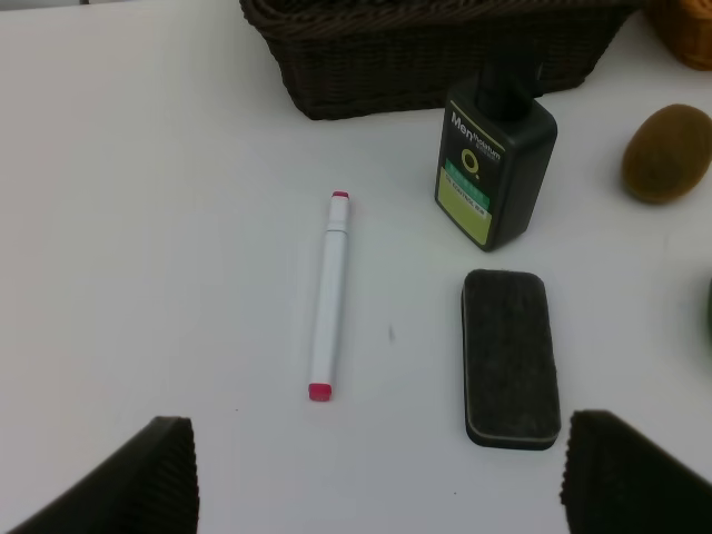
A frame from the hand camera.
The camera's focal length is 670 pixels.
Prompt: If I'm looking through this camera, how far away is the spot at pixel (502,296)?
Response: Approx. 40.9 cm

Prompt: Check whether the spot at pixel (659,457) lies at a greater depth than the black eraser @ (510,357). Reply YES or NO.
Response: NO

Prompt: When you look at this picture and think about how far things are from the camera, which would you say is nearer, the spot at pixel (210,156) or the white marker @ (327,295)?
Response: The white marker @ (327,295)

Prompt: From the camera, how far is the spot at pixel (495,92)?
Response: Approx. 34.8 cm

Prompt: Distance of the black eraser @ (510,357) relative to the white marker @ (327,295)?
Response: Approx. 11.7 cm

